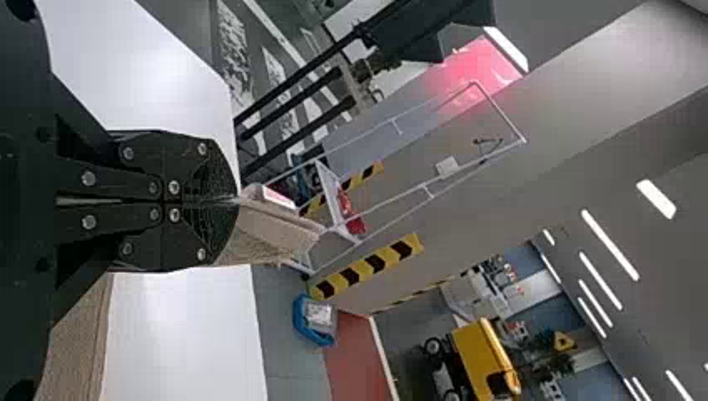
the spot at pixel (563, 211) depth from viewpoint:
2.432 m
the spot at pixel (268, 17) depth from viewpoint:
5.491 m
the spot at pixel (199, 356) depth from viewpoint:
0.430 m
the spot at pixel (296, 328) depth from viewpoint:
2.059 m
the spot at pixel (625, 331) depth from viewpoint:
7.605 m
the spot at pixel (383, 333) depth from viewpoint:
3.206 m
